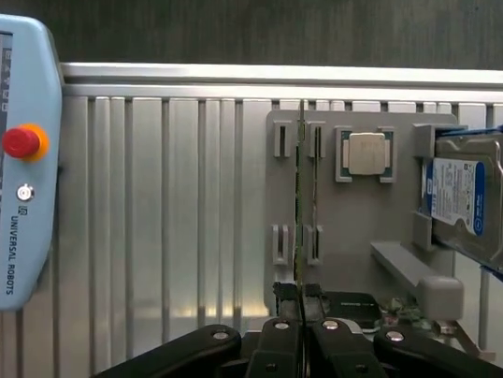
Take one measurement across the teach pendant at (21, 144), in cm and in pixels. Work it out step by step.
Real span ≈ 28.8 cm
Opposite edges: (21, 17), (21, 305)
Span in pixels = 305 - 17 = 288 px
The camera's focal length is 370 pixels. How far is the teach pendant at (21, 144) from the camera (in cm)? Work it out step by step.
Depth = focal length · real span / span in pixels = 370 · 28.8 / 288 = 37.0 cm
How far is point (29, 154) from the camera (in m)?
0.348
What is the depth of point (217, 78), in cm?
39.9
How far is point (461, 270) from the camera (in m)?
0.413
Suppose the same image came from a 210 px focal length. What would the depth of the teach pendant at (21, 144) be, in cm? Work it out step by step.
Depth = focal length · real span / span in pixels = 210 · 28.8 / 288 = 21.0 cm
